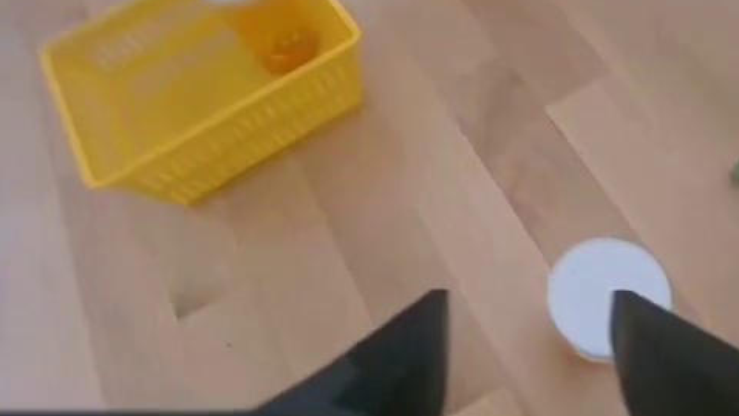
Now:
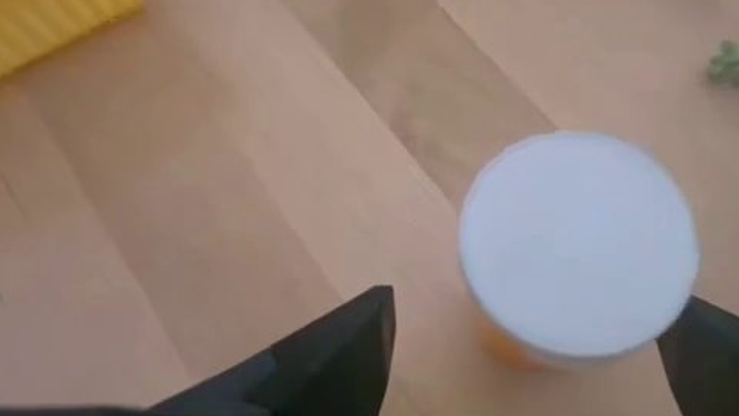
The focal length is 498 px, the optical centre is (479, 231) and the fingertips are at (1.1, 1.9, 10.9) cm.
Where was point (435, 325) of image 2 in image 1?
[523, 330]
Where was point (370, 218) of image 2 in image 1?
[489, 257]
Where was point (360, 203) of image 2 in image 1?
[484, 247]
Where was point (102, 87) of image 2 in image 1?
[336, 156]
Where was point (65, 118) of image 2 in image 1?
[316, 175]
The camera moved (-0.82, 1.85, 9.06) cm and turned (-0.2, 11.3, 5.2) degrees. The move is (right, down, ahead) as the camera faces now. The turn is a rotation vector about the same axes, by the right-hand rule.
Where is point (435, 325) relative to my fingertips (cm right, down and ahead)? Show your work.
In image 1: (523, 330)
Lens distortion: small
With the camera's turn undone = (523, 330) rotated by (0.2, -11.3, -5.2) degrees = (433, 328)
Disparity in y = 328 - 325 = 3 px, too small to triangulate
Depth ~ 13.7 cm
Right of the camera = (x - centre x) * depth / focal length = (435 - 479) * 13.7 / 498 = -1.2 cm
Down from the camera = (y - centre y) * depth / focal length = (325 - 231) * 13.7 / 498 = 2.6 cm
From the fingertips = (right, down, depth) - fingertips = (-1.2, 2.6, 13.7) - (1.1, 1.9, 10.9) = (-2.3, 0.7, 2.8) cm
Between the fingers? no
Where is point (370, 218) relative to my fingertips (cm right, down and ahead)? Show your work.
In image 1: (489, 257)
Lens distortion: small
With the camera's turn undone = (489, 257) rotated by (0.2, -11.3, -5.2) degrees = (392, 259)
Disparity in y = 259 - 218 = 41 px
Pixels from centre = 259 - 231 = 28 px
Depth = (focal length * move down - pixels from centre * move ahead) / disparity = (498 * 1.85 - 28 * 9.06) / 41 = (921.3 - 253.68) / 41 = 667.62 / 41 = 16.3 cm
Right of the camera = (x - centre x) * depth / focal length = (370 - 479) * 16.3 / 498 = -3.6 cm
Down from the camera = (y - centre y) * depth / focal length = (218 - 231) * 16.3 / 498 = -0.4 cm
From the fingertips = (right, down, depth) - fingertips = (-3.6, -0.4, 16.3) - (1.1, 1.9, 10.9) = (-4.7, -2.3, 5.4) cm
Between the fingers? no
